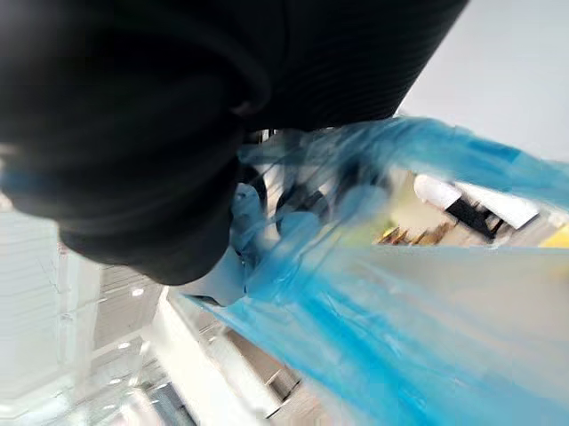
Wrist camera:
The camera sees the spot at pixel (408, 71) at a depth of 6.5 cm.
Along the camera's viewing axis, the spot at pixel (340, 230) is 11.0 cm out.
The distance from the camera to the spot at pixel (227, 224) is 7.0 cm.
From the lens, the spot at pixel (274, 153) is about 8.8 cm away.
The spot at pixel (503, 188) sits 9.9 cm from the camera.
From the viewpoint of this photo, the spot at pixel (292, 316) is 11.6 cm away.
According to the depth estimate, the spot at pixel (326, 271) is 11.9 cm from the camera.
